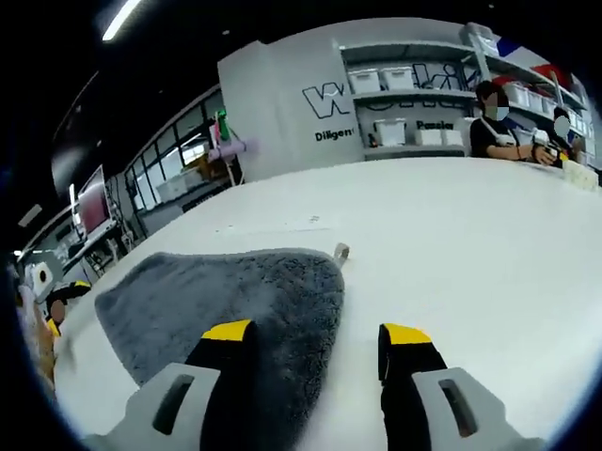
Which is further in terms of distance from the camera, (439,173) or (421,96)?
(421,96)

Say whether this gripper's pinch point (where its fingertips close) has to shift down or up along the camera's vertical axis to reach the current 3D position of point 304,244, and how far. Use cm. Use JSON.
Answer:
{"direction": "up", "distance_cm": 4.1}

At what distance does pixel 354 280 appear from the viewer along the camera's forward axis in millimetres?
187

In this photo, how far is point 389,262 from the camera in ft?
0.643

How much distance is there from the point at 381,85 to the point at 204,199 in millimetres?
2313

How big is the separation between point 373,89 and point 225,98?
1.971 metres

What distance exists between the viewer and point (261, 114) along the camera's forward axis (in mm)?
2190

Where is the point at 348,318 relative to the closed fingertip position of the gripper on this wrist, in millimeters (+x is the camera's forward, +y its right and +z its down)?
(19, 18, 13)

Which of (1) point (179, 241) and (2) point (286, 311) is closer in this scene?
(2) point (286, 311)

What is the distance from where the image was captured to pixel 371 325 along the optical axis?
13.6 centimetres

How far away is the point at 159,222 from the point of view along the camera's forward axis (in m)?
2.022

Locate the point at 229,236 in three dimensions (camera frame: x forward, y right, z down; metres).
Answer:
(0.374, -0.166, 0.004)

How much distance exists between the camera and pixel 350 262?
213mm

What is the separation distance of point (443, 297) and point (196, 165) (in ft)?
10.100

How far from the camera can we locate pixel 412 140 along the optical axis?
6.568 feet

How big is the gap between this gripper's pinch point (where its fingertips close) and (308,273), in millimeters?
35

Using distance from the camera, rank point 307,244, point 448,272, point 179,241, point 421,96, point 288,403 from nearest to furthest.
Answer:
point 288,403
point 448,272
point 307,244
point 179,241
point 421,96

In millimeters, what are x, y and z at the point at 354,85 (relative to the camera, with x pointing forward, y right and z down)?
(1428, 387, -1378)

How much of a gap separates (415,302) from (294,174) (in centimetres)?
81.9

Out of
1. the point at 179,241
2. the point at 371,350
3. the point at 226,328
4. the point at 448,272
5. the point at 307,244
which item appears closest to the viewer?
the point at 226,328

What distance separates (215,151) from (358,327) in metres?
2.264

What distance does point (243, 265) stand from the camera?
0.572 ft

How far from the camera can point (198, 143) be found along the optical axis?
127.11 inches

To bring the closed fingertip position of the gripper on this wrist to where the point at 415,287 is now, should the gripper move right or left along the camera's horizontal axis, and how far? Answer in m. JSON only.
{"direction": "right", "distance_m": 0.080}

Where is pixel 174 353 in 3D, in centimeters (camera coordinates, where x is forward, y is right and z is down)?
(9.3, -9.4, 8.2)

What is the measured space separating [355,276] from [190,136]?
444.4 cm

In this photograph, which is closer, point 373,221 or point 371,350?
point 371,350
